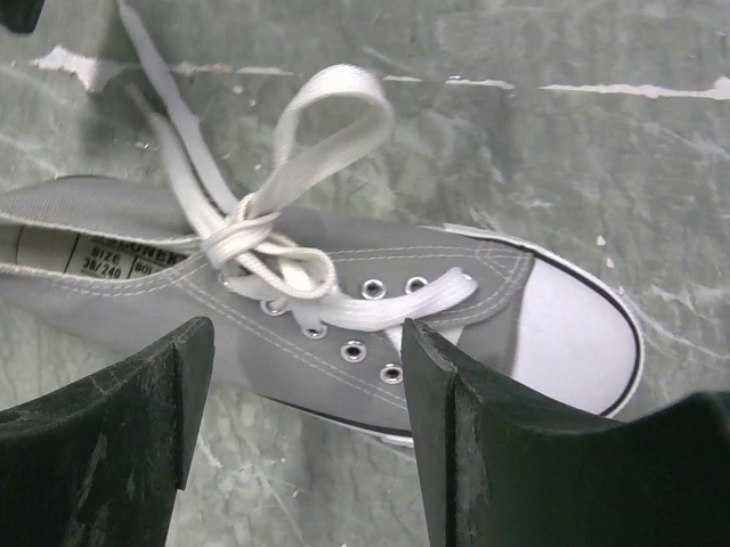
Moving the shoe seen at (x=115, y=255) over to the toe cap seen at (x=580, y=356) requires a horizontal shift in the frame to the right.
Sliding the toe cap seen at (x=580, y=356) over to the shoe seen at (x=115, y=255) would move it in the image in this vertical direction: up.
